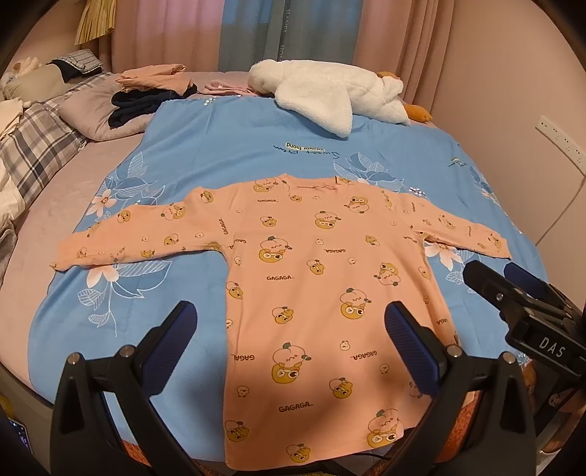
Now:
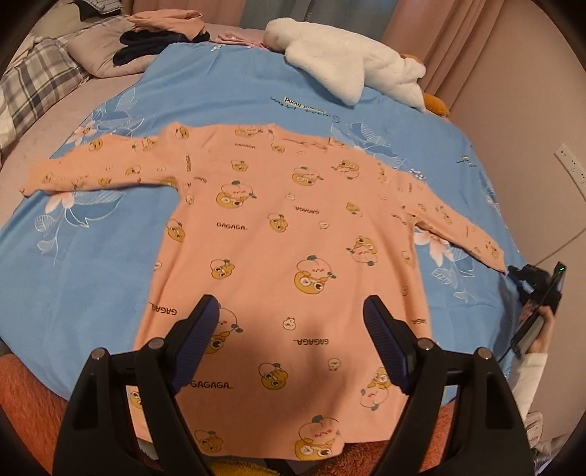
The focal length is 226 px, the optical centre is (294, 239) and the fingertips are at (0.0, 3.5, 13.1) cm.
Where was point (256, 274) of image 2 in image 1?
[310, 313]
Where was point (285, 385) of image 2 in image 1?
[351, 392]
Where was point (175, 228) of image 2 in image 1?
[234, 288]
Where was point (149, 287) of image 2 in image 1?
[226, 342]
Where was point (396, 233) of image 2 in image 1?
[410, 252]
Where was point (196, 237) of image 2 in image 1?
[253, 293]
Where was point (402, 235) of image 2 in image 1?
[415, 252]
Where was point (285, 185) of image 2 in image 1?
[312, 232]
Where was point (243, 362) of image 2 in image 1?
[316, 383]
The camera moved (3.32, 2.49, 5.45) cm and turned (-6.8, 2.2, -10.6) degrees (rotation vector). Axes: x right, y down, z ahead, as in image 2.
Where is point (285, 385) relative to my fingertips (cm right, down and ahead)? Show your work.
Same point in image 1: (351, 392)
Lens distortion: too large to triangulate
Depth by eye ≈ 16.5 cm
Right of the camera ≈ -0.8 cm
Down from the camera ≈ 12.5 cm
From the fingertips = (right, down, depth) - fingertips = (-0.8, 12.5, 16.5) - (0.0, 3.5, 13.1) = (-0.8, 9.0, 3.4) cm
Between the fingers? no
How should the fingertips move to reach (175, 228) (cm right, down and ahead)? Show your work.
Same point in image 1: (234, 288)
Lens distortion: too large to triangulate
Depth by eye ≈ 21.1 cm
Right of the camera ≈ -12.3 cm
Down from the camera ≈ -1.2 cm
From the fingertips = (right, down, depth) - fingertips = (-12.3, -1.2, 21.1) - (0.0, 3.5, 13.1) = (-12.3, -4.7, 8.0) cm
Between the fingers? no
